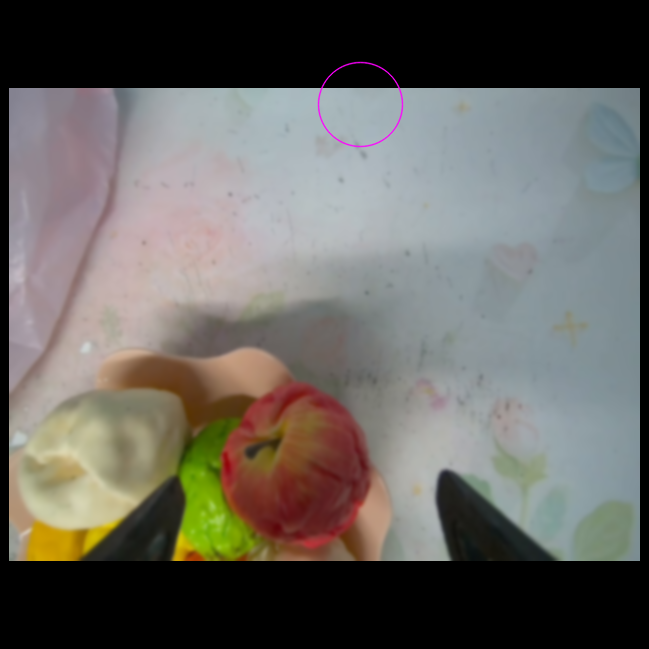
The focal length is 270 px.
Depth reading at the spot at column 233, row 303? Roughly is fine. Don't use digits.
twenty-four centimetres
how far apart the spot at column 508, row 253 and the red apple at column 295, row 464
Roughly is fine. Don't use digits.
twenty-five centimetres
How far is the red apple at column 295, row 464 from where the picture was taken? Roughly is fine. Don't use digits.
ten centimetres
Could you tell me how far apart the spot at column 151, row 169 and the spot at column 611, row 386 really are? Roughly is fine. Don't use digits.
forty-five centimetres
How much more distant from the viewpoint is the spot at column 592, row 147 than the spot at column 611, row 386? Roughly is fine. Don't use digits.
four centimetres
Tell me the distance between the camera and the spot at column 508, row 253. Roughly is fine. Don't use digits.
twenty-five centimetres
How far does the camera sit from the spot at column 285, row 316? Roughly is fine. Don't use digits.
twenty-four centimetres
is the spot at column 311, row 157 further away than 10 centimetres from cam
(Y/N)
Y
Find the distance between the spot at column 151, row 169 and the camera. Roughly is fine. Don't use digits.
twenty-seven centimetres
